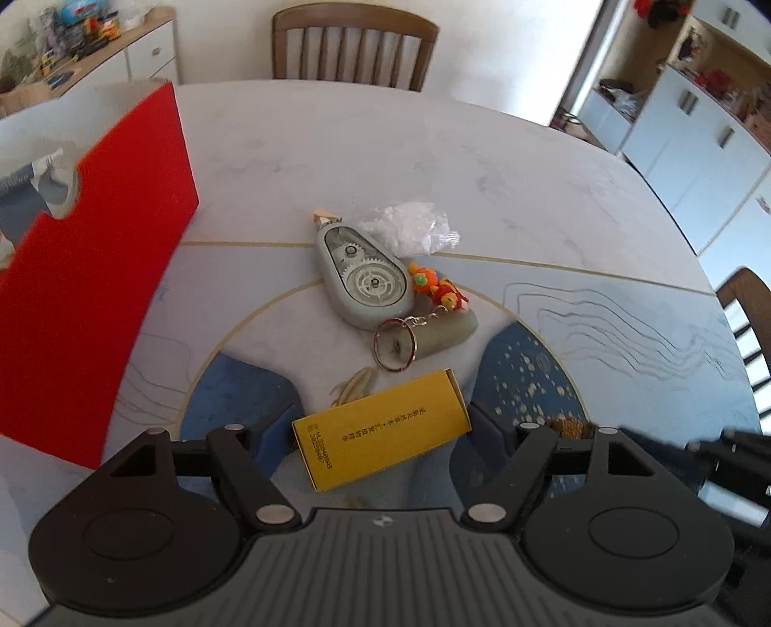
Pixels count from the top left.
shallower of the grey teardrop-shaped tape dispenser at [364, 277] and the red box at [97, 269] - the red box
estimated width of the yellow box at [380, 429] - 29 mm
d(the grey-green pouch at [445, 332], the red box at [97, 269]) - 189 mm
more distant of the wooden chair at [354, 46] / the orange-and-red plush keychain at [436, 289] - the wooden chair
